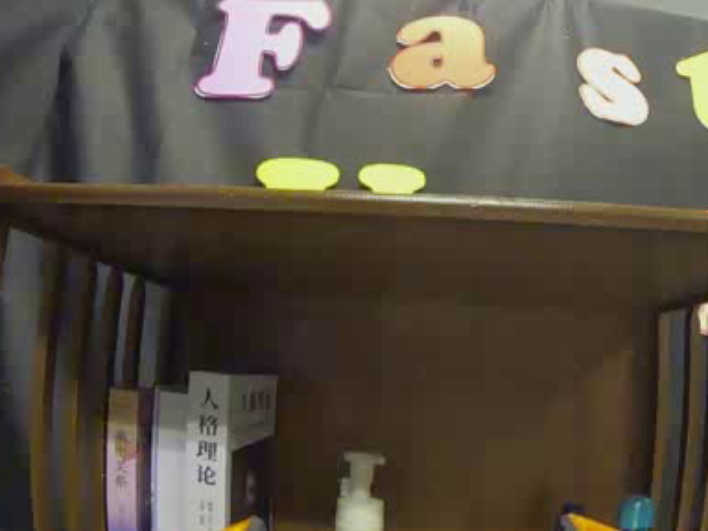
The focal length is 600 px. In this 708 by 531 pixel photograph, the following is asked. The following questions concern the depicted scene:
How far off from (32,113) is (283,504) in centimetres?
107.5

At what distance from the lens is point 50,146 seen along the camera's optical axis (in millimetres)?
1215

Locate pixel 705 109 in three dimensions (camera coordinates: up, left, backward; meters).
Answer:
(0.396, -0.755, -1.116)

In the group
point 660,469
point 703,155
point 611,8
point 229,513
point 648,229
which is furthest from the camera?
point 611,8

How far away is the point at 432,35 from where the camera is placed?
127.0 centimetres

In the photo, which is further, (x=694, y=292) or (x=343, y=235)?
(x=694, y=292)

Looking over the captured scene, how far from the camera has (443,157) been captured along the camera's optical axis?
1.14 m

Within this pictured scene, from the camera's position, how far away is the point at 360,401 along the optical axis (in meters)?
0.62

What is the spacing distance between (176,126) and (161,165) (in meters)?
0.11

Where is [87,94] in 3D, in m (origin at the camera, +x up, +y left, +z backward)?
(0.428, 0.595, -1.197)

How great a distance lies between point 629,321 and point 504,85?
0.78 m

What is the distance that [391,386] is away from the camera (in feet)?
2.03

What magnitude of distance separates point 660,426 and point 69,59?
1.42 meters

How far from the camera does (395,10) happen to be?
4.276ft

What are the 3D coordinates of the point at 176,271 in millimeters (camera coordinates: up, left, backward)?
(-7, 172, -565)

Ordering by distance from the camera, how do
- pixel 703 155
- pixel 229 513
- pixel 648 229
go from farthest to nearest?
pixel 703 155 → pixel 229 513 → pixel 648 229

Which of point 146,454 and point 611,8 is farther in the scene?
point 611,8

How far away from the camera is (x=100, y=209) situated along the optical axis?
342mm

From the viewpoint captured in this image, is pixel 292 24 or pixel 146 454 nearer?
pixel 146 454

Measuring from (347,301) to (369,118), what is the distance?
0.68 metres

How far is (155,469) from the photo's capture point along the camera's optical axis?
46.1 cm

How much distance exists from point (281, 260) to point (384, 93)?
0.86 m

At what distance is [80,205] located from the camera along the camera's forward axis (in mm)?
333
